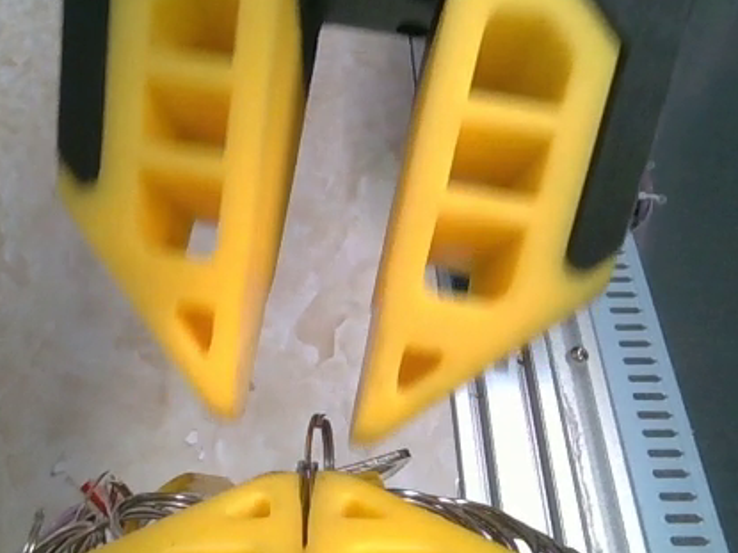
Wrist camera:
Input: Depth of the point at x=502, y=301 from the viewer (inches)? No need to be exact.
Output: 3 inches
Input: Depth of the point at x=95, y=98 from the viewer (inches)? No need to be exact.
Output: 3 inches
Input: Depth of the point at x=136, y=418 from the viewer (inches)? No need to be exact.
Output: 15 inches
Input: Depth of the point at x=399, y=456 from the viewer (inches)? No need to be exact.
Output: 14 inches
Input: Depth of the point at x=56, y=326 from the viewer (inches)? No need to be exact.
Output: 16 inches
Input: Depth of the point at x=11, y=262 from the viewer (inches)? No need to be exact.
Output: 17 inches
